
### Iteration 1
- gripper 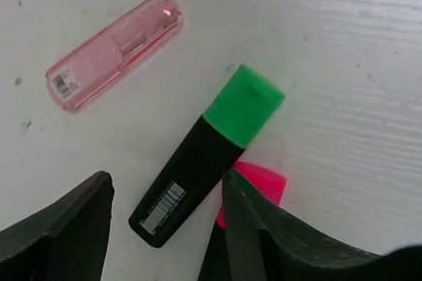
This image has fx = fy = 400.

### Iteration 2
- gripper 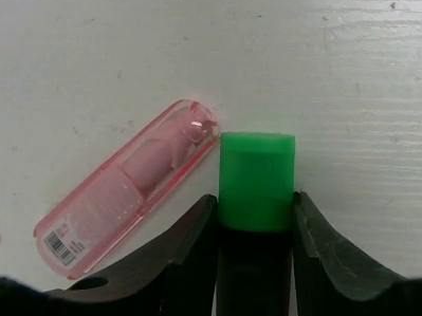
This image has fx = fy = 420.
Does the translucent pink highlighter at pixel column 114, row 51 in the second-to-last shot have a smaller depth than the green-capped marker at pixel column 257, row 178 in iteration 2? No
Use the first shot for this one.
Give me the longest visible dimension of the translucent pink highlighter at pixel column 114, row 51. 3.3 inches
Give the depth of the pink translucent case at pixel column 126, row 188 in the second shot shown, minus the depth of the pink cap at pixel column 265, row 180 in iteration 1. -1.2 inches
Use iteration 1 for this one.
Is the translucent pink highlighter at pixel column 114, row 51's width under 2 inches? Yes
